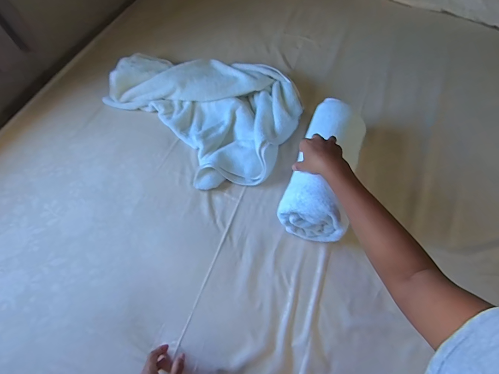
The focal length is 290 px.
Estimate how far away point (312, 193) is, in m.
0.584
